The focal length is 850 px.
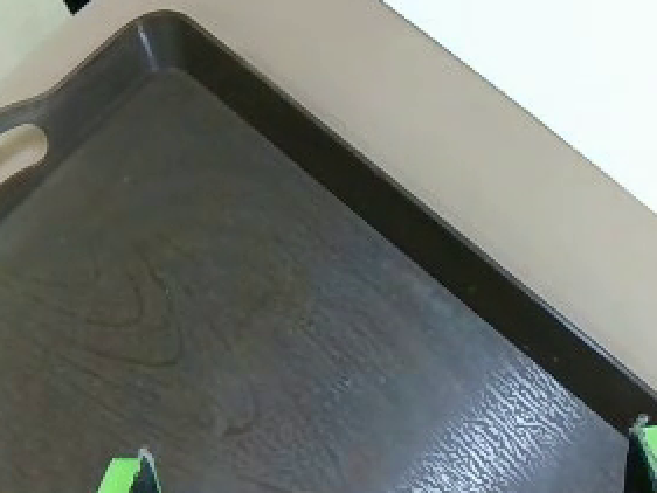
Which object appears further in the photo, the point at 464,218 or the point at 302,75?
the point at 302,75

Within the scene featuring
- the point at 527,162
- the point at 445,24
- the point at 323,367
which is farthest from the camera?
the point at 445,24

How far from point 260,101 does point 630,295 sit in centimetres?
21.7

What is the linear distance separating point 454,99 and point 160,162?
164 mm

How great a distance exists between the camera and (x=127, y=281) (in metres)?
0.429

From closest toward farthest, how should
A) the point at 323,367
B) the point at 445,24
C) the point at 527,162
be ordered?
the point at 323,367
the point at 527,162
the point at 445,24

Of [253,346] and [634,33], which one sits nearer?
[253,346]

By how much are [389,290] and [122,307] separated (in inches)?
5.35

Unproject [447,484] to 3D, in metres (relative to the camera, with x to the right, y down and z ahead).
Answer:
(0.055, 0.112, 0.382)

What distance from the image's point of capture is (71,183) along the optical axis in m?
0.451

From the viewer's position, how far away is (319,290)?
1.376 ft

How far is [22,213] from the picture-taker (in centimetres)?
44.7

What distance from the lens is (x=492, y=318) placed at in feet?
1.322

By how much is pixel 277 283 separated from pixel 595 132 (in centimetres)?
19.0

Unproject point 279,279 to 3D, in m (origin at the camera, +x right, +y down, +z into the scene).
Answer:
(-0.025, 0.017, 0.423)

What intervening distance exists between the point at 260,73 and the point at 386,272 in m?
0.124

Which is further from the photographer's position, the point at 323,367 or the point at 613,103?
the point at 613,103

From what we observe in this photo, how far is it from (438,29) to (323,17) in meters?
0.067

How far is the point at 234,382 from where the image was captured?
40.7 cm

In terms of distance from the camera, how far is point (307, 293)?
1.376 ft

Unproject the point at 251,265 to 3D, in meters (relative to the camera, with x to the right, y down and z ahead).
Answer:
(-0.039, 0.010, 0.427)

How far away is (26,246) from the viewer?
1.446 feet

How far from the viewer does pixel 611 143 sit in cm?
43.9
